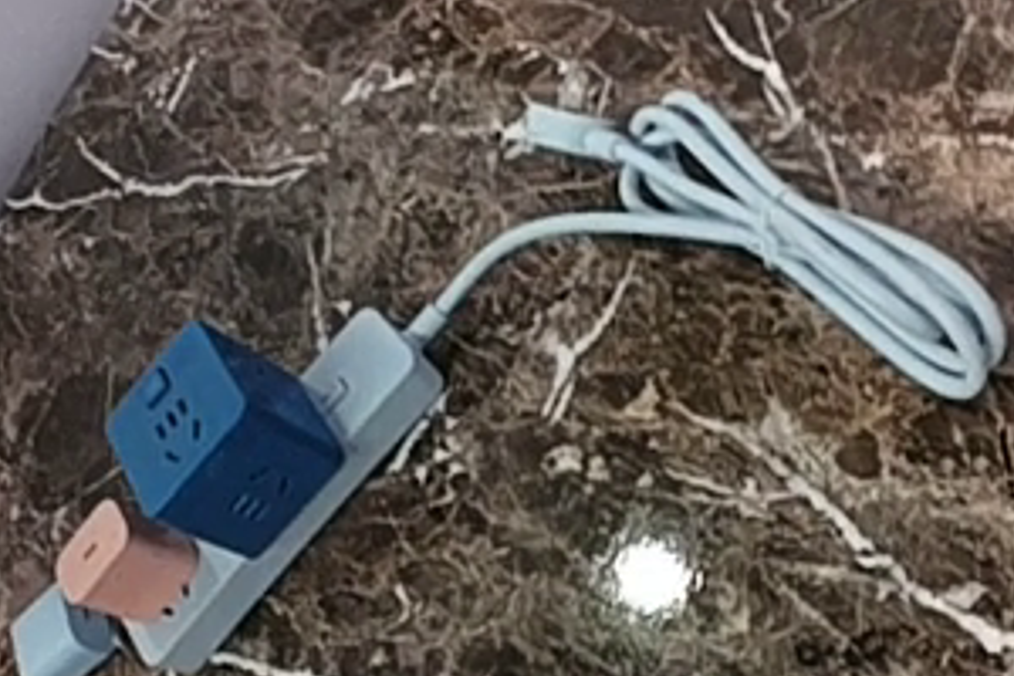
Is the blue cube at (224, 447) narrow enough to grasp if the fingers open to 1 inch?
nope
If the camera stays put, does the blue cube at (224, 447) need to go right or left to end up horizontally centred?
right
